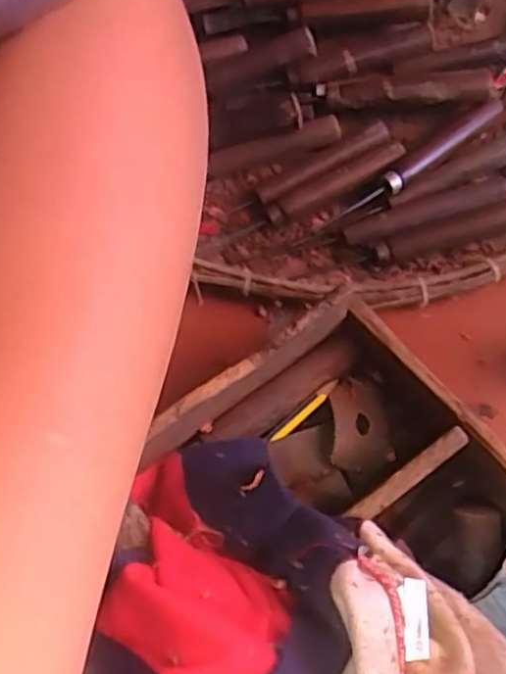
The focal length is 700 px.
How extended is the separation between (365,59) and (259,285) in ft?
0.635

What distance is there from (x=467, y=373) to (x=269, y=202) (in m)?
0.178

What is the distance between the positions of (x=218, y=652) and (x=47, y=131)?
0.197 m

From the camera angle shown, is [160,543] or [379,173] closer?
[160,543]

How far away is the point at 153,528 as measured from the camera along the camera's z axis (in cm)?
31.2

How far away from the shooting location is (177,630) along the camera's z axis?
10.67 inches

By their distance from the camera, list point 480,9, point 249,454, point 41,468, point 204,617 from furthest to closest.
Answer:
1. point 480,9
2. point 249,454
3. point 204,617
4. point 41,468

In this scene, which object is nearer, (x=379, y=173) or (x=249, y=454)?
(x=249, y=454)

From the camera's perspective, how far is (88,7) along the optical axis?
0.171 meters

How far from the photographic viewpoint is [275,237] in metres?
0.484

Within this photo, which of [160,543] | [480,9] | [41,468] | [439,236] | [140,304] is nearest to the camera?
[41,468]

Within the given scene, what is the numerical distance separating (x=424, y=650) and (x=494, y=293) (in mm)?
261

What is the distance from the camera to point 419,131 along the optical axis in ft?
1.646

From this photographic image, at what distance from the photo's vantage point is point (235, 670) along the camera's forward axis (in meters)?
0.263

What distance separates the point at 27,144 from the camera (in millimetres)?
167

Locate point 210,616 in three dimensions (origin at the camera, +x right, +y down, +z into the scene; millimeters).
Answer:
(-16, 109, 276)

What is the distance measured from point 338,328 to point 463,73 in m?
0.218

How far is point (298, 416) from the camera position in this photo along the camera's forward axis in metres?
0.402

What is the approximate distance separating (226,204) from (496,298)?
0.199 m

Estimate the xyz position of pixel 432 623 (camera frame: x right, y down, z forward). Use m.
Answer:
(0.078, 0.123, 0.300)

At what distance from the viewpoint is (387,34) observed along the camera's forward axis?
0.499 metres

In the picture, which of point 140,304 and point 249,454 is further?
point 249,454

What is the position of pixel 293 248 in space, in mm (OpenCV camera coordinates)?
(28, -62, 483)
